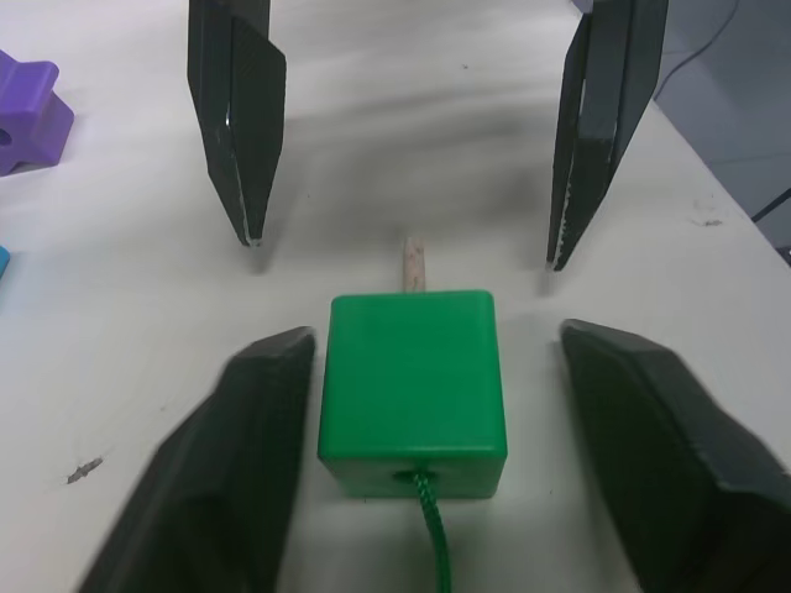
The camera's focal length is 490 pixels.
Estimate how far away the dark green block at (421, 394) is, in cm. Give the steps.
Real span ≈ 2.8 cm
Endpoints: (324, 394), (501, 394)
Apparent span = 501 - 324 = 177 px
Distance = focal length × real span / apparent span = 490 × 2.8 / 177 = 7.8 cm
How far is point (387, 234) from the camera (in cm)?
13.0
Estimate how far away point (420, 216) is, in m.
0.133
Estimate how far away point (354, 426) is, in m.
0.077
